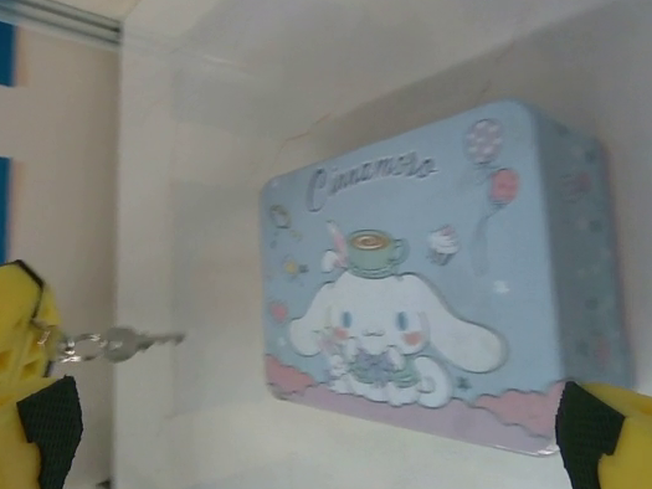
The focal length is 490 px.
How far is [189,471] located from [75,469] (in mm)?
316

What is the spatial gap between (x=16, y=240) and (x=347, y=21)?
593mm

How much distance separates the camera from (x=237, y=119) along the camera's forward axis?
18.34 inches

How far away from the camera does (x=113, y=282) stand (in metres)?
0.770

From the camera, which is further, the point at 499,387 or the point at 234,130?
the point at 234,130

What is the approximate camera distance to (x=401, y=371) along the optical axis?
0.706 ft

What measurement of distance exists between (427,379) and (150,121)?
54.9 centimetres

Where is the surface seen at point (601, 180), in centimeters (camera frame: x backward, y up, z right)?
(-21.5, 2.8, 12.1)

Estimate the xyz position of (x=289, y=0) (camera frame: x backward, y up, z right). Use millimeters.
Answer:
(-409, 209, -31)

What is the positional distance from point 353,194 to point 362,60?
150 millimetres

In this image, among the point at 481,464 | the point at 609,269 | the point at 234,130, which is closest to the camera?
the point at 609,269

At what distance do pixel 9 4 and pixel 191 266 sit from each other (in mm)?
521

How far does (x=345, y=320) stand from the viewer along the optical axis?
0.242 m

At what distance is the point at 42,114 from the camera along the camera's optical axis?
0.723 metres

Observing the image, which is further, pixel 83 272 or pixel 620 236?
pixel 83 272

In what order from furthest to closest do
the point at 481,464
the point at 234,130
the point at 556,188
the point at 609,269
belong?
the point at 234,130
the point at 481,464
the point at 609,269
the point at 556,188

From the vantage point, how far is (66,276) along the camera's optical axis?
2.385 feet

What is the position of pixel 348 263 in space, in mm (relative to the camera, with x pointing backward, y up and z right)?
(-240, -9, 11)

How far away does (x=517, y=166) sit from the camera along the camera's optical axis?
0.176 metres

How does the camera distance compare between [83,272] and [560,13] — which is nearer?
[560,13]

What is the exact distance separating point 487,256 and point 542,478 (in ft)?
0.434

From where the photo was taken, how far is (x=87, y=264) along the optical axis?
0.747m

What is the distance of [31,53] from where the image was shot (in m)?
0.718
